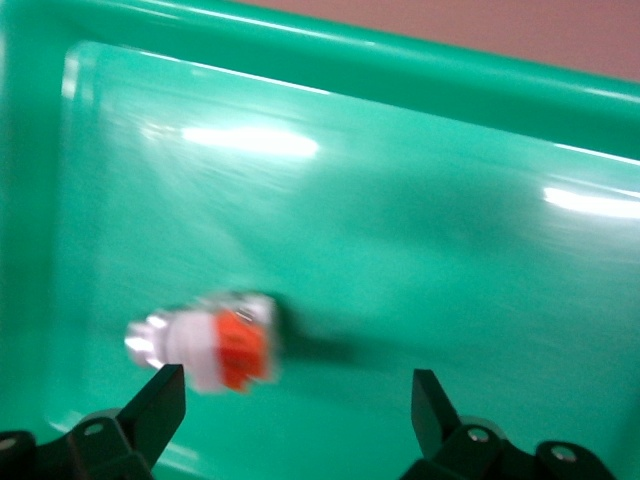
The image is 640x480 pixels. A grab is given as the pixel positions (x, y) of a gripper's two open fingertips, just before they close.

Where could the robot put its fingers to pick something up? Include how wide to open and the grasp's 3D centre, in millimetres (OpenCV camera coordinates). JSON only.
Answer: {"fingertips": [[217, 254], [240, 397]], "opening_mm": 73, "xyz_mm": [-45, 41, 186]}

